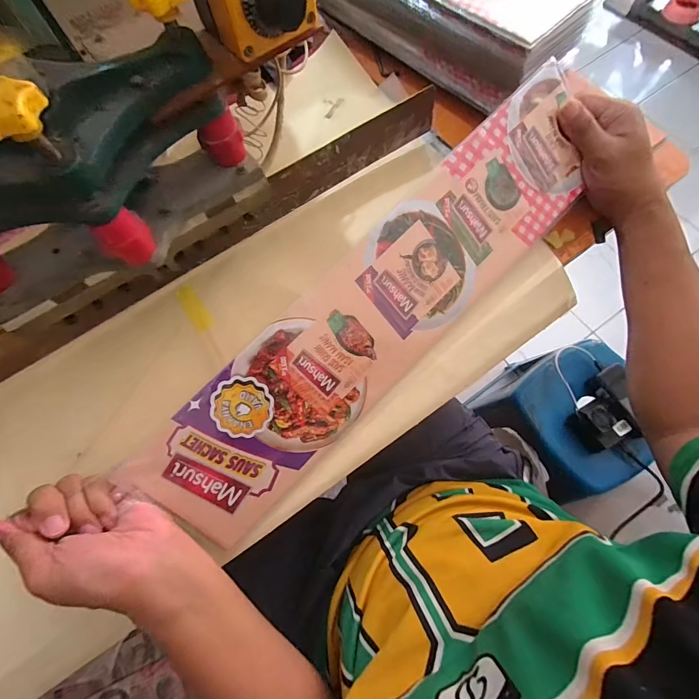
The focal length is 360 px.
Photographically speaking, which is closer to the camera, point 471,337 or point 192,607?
point 192,607

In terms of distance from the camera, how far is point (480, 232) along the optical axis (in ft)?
1.216

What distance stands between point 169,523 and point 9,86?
0.976ft

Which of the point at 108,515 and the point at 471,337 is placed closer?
the point at 108,515

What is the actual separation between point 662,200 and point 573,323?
0.986 metres

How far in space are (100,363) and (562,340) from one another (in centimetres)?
131.8

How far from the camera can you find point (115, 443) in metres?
0.375

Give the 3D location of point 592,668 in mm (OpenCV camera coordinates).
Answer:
(121, 159, 182)

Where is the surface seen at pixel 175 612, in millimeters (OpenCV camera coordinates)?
(-132, 200, 278)

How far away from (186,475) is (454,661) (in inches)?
9.82

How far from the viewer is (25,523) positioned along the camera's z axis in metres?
0.272

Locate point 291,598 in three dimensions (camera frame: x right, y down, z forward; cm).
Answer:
(-7.4, 31.7, 46.5)

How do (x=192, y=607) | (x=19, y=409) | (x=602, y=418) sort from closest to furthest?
(x=192, y=607) → (x=19, y=409) → (x=602, y=418)

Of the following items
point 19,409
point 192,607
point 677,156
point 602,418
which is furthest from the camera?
point 602,418

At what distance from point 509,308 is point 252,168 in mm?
302

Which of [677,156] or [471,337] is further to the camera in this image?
[677,156]

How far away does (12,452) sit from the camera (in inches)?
14.27

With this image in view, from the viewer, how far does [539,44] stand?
397 millimetres

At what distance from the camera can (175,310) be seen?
1.353 feet

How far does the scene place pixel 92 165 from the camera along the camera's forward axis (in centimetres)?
23.8

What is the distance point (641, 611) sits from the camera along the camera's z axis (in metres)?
0.189

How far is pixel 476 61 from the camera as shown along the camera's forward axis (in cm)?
45.6

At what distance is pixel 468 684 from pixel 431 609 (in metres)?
0.061
